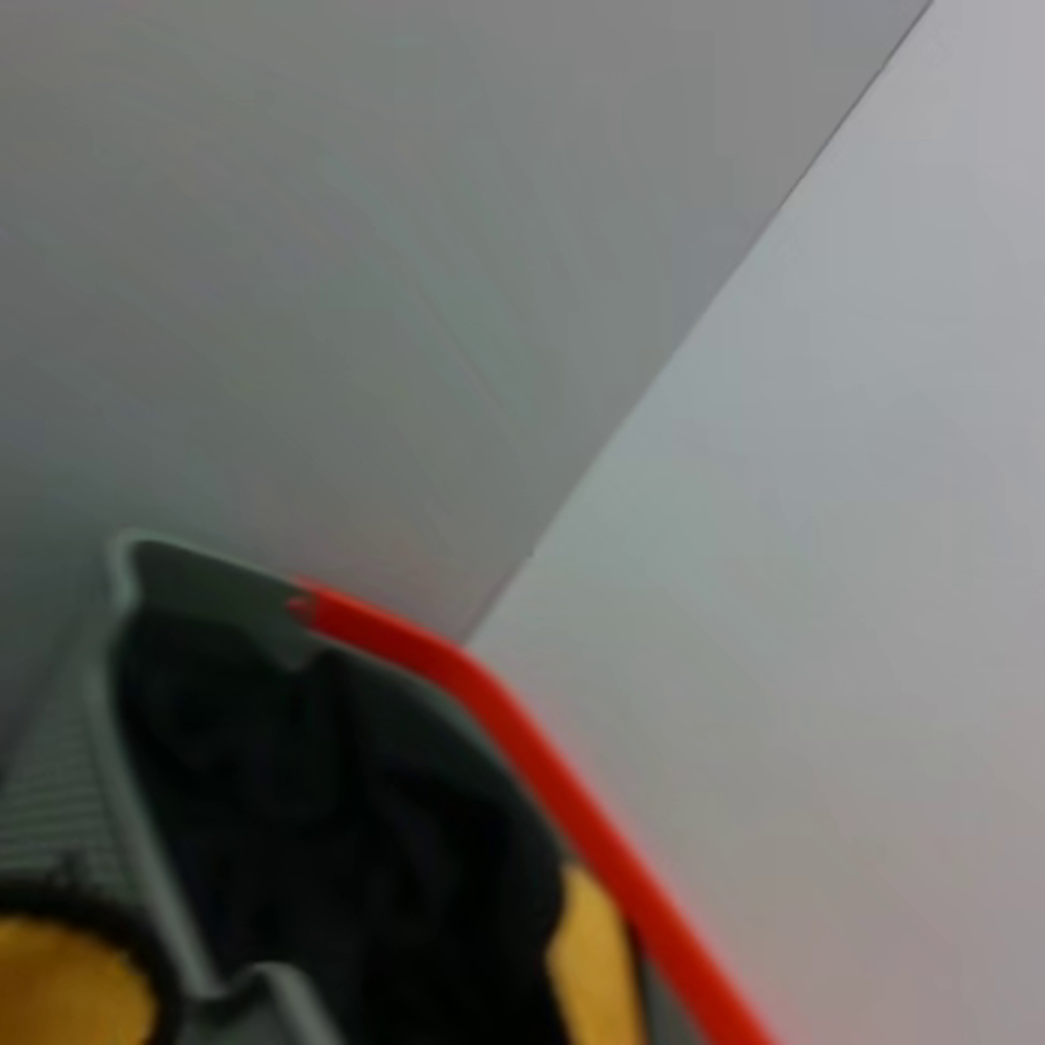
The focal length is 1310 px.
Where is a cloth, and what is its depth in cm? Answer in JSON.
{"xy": [353, 843], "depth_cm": 52.2}
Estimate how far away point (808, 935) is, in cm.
58.7
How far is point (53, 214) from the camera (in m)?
0.607
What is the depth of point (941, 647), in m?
0.578
